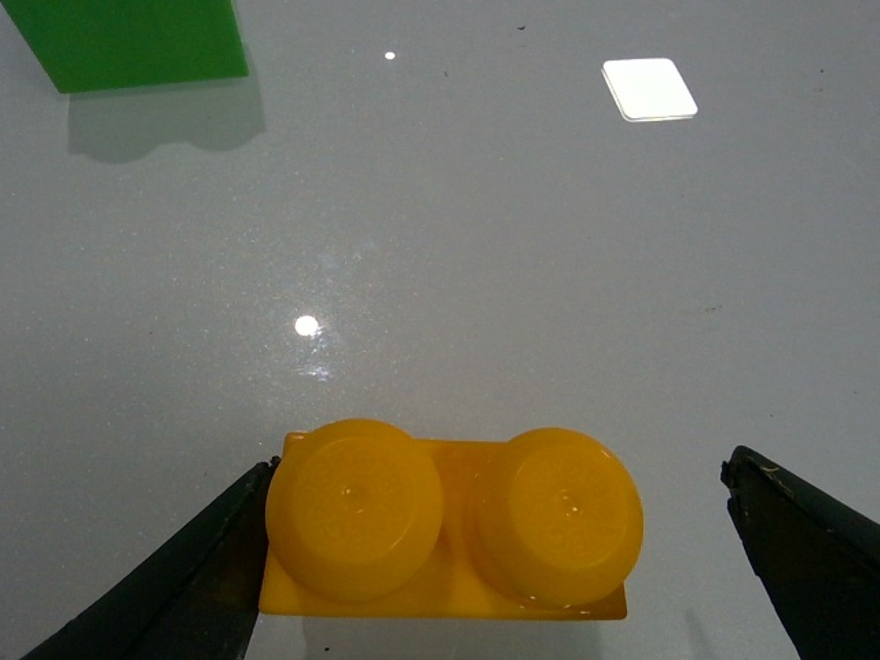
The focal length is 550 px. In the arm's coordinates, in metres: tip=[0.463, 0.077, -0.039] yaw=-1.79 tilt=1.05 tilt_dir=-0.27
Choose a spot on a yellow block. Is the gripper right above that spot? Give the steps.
Yellow block: pixel (446, 530)
Where the gripper would land: (488, 453)
Gap right in the picture ≈ -0.009 m
Gap up in the picture ≈ -0.015 m
Picture right, in the arm's axes = (cos(yaw), sin(yaw)) = (cos(-1.79), sin(-1.79)) = (-0.217, -0.976)
Picture up, in the arm's axes = (-sin(yaw), cos(yaw)) = (0.976, -0.217)
Move = gap right × picture right + gap up × picture up = -0.009 × (-0.217, -0.976) + (-0.015) × (0.976, -0.217) = (-0.013, 0.012) m
Goal = tip + move = (0.463, 0.077) + (-0.013, 0.012) = (0.450, 0.089) m
Length of the move = √((-0.013)² + 0.012²) = 0.018 m
Lined up (within 0.02 m)? 0.018 < 0.02, so yes
